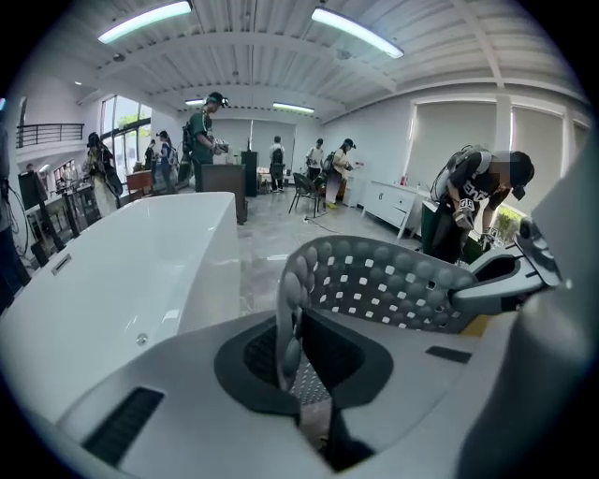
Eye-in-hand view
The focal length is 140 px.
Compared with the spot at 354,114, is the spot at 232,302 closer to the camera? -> Yes.
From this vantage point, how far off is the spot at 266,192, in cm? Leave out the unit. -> 363
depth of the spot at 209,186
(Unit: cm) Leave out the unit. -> 141
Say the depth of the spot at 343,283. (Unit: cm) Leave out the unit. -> 16
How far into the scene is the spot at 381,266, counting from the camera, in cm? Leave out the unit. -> 15
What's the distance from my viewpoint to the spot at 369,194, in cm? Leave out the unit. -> 253
